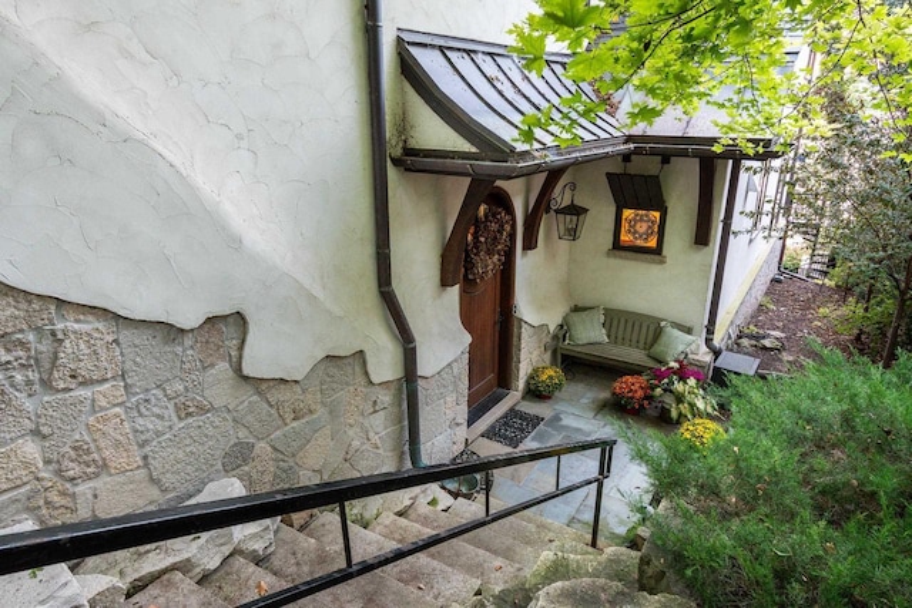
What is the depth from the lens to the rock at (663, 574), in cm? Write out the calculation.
Opposite edges: (650, 541), (650, 593)
Physical span across the line of sight ≈ 19.6 cm
Span in the image = 593 − 541 = 52 px
Focal length ≈ 560 px
Distance = focal length × physical span ÷ span in the image = 560 × 19.6 ÷ 52 = 211.1 cm
